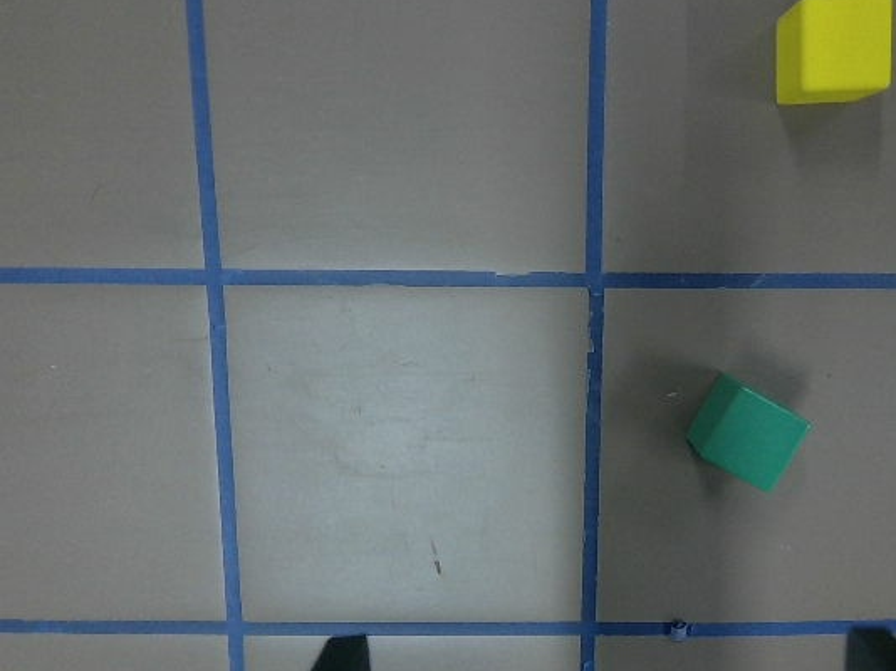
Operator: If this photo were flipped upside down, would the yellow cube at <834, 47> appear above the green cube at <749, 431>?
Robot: No
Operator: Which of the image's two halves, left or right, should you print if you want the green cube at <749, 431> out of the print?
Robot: Left
